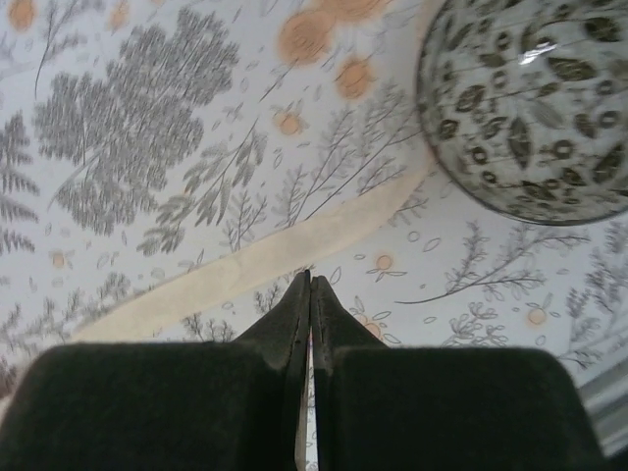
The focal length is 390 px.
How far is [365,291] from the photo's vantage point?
0.225 m

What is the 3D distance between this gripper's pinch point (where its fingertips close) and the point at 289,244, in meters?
0.083

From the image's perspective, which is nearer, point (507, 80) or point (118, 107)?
point (507, 80)

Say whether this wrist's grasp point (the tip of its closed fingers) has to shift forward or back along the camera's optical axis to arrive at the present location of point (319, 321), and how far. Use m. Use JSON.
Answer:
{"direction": "back", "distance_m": 0.053}

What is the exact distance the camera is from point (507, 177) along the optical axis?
0.197m

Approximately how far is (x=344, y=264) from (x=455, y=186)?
7.7 cm

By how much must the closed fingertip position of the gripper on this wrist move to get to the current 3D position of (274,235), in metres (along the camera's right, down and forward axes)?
(-0.023, -0.019, 0.082)

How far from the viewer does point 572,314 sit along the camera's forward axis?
8.32 inches

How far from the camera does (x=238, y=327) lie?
23.6cm

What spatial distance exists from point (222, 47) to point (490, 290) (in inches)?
8.36

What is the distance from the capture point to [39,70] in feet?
0.812

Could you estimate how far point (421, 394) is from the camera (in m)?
0.032

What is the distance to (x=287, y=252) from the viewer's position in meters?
0.231

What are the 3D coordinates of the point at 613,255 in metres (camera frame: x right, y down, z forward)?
(0.162, 0.012, 0.207)

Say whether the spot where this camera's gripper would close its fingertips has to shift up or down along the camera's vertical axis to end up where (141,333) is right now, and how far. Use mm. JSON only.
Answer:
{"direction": "down", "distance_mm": 44}

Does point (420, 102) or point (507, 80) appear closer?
point (420, 102)

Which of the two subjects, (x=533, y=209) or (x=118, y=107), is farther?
(x=118, y=107)

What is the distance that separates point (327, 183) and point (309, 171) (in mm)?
13

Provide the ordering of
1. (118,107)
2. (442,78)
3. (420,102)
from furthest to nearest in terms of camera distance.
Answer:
(118,107) > (442,78) > (420,102)

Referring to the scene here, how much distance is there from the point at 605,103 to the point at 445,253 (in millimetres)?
106

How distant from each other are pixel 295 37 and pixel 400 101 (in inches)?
2.85

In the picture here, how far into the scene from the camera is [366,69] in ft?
0.725

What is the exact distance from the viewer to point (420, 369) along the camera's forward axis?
33mm

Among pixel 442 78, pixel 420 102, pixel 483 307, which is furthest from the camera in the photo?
pixel 483 307

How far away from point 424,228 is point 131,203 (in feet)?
0.590

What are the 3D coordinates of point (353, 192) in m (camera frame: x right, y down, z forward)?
(0.022, -0.024, 0.224)

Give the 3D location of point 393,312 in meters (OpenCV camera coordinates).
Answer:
(0.045, 0.046, 0.224)
